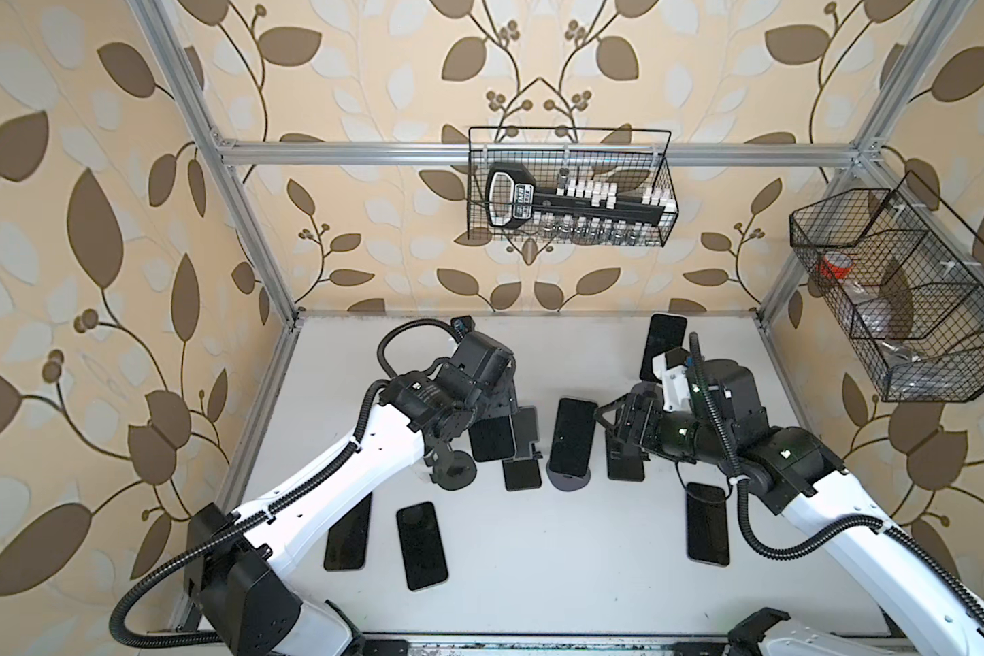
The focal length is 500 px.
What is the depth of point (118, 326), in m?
0.726
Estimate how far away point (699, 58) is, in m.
0.820
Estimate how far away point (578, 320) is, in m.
1.217
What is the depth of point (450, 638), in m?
0.783
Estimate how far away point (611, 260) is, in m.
1.147
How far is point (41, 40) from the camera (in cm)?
61.5
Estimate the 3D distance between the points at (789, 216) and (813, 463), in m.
0.547
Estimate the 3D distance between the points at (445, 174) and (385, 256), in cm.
25.0
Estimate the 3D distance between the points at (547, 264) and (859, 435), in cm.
71.2
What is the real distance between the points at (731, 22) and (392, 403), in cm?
79.7
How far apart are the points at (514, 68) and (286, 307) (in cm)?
75.9
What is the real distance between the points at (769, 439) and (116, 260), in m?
0.898
